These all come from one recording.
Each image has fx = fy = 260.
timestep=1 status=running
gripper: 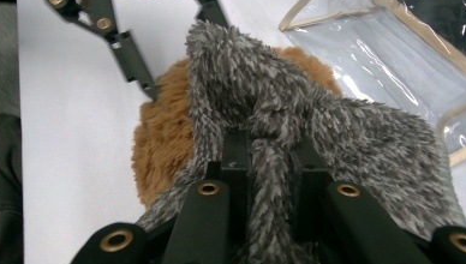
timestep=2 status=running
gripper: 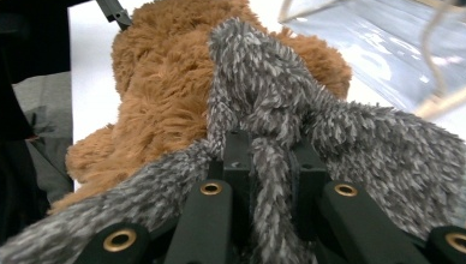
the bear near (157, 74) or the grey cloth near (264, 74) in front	the grey cloth
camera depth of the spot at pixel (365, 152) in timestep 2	9.5 cm
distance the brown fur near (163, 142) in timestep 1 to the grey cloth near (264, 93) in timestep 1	7.6 cm
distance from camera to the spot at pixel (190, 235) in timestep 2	5.4 cm
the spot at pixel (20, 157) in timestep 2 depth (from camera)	37.5 cm
